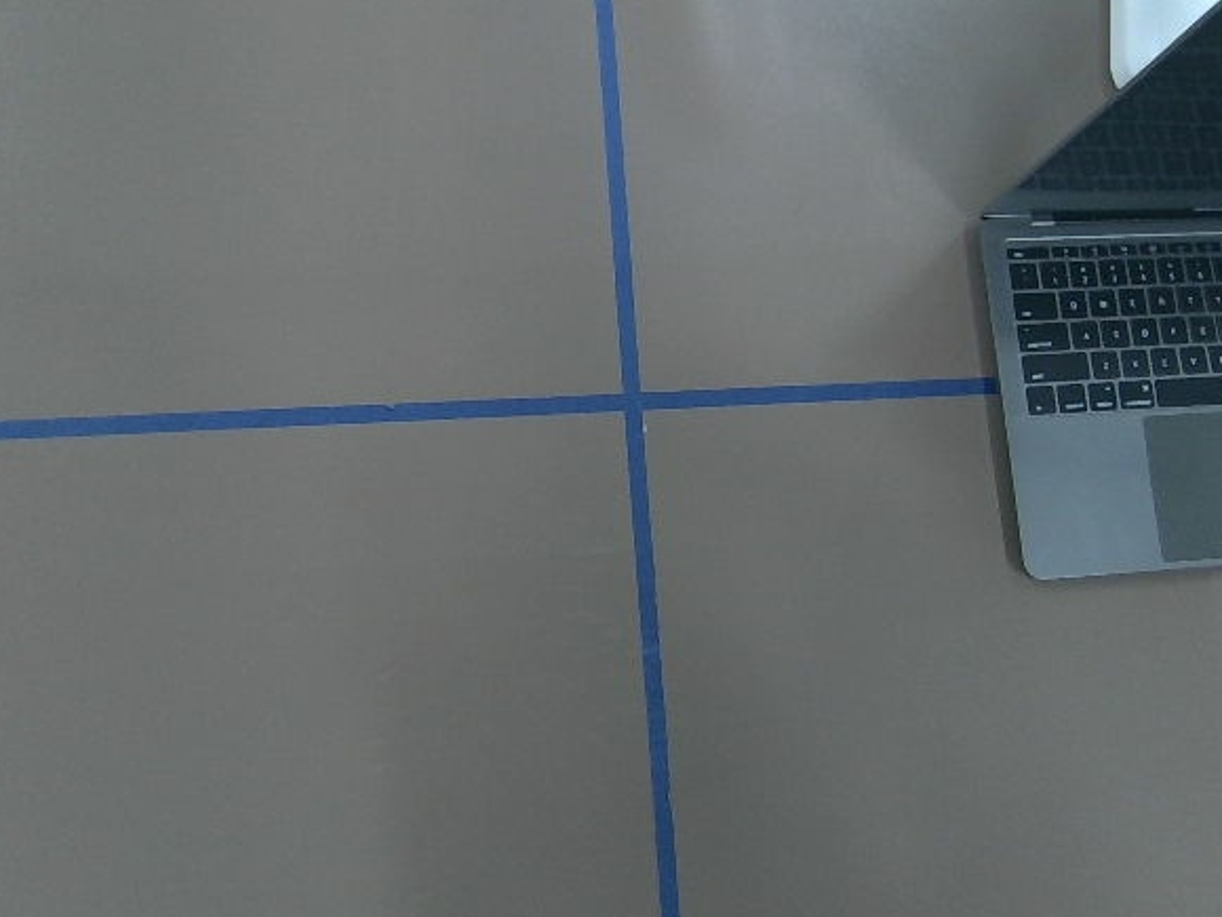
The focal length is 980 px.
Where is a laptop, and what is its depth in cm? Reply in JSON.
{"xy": [1119, 249], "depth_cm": 58.7}
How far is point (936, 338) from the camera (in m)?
0.573
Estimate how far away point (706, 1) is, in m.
0.585
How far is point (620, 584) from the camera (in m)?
0.534
